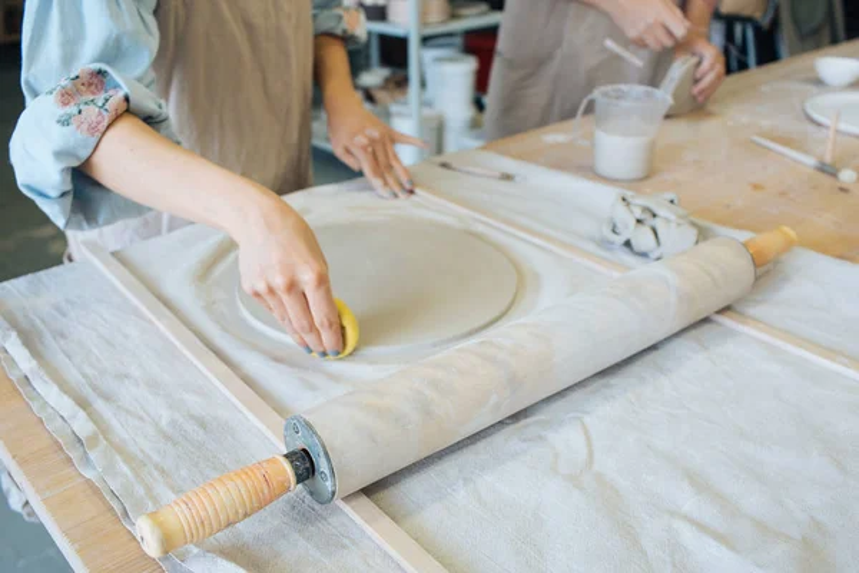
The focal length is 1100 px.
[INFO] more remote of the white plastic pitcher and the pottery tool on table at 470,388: The white plastic pitcher
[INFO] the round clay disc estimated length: 0.28m
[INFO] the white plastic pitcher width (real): 0.11m
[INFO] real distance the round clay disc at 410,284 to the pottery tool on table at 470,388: 0.23m
